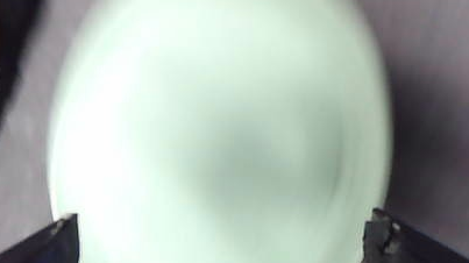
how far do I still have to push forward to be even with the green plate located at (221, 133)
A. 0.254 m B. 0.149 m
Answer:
B.
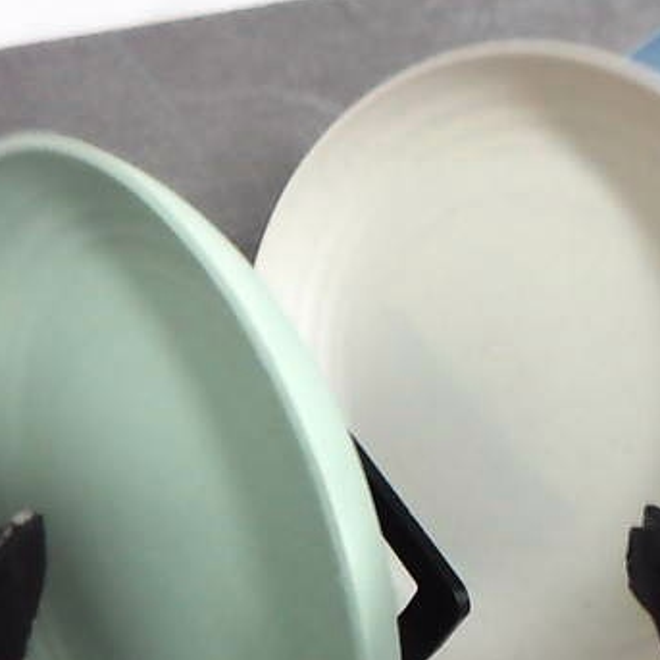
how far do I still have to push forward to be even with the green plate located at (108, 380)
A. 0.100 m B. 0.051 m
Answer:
A.
